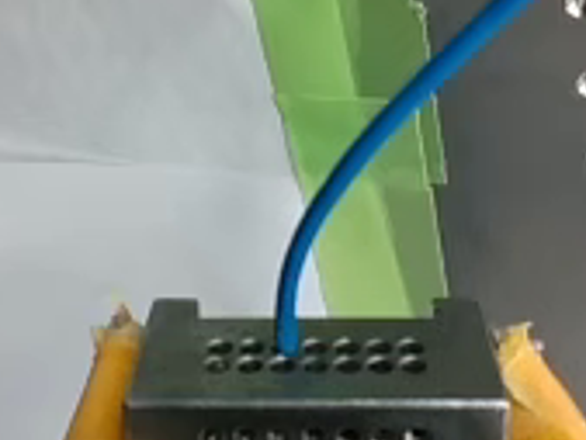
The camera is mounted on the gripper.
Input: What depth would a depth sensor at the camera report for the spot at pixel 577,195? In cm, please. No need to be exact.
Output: 25 centimetres
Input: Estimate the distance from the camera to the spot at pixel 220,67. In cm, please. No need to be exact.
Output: 28 centimetres
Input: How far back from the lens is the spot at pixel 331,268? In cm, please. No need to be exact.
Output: 30 centimetres
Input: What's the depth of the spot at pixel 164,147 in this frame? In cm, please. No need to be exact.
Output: 31 centimetres
